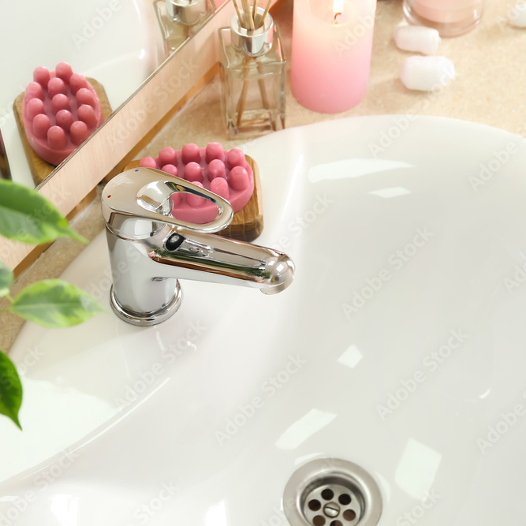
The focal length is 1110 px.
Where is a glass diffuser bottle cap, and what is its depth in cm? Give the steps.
Position in the image: (253, 36)
Edge pixels: (231, 43), (274, 26)
Apparent size = sqrt((274 - 231)^2 + (43 - 26)^2) = 46 px
Actual size: about 3.7 cm
Depth = focal length * actual size / apparent size = 1110 * 3.7 / 46 = 89.3 cm
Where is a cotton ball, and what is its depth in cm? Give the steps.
Position in the image: (427, 72)
Edge pixels: (401, 74), (454, 71)
Apparent size = sqrt((454 - 401)^2 + (74 - 71)^2) = 53 px
Actual size: about 4.6 cm
Depth = focal length * actual size / apparent size = 1110 * 4.6 / 53 = 96.3 cm
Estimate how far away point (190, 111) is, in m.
0.977
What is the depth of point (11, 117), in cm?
81.9
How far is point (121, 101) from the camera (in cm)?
87.7
